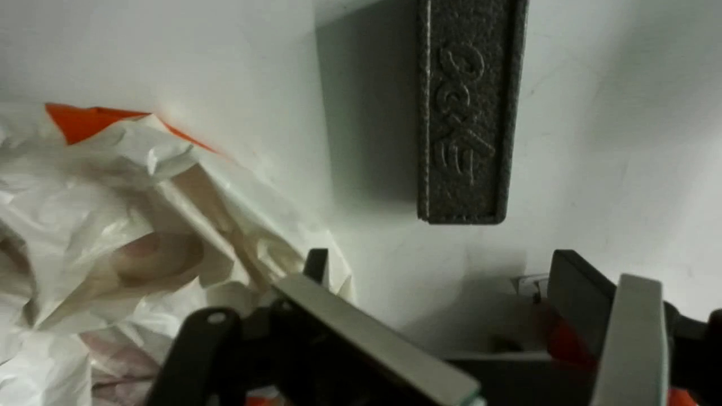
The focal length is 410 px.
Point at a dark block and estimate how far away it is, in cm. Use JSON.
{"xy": [470, 29], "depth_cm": 18.9}
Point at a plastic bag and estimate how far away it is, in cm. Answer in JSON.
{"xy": [149, 234], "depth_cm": 27.3}
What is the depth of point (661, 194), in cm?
24.6
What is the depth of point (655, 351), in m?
0.089
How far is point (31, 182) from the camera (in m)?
0.237
